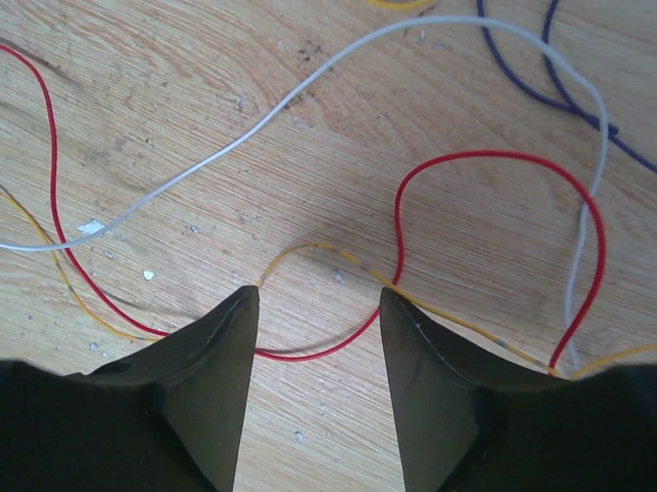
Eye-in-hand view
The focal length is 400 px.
Prompt: Could you check which is nearer to the camera, the point at (18,43) or the point at (378,38)? Answer in a sentence.
Response: Comparing the point at (18,43) with the point at (378,38), the nearer to the camera is the point at (378,38).

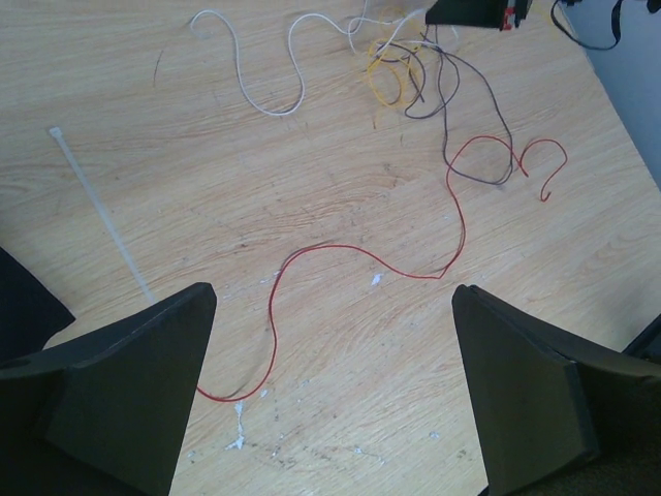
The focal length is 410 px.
Prompt: Could you check which is nearer to the camera, the point at (638,334) or the point at (137,105)? Answer in a sentence.
Response: Comparing the point at (638,334) with the point at (137,105), the nearer to the camera is the point at (137,105).

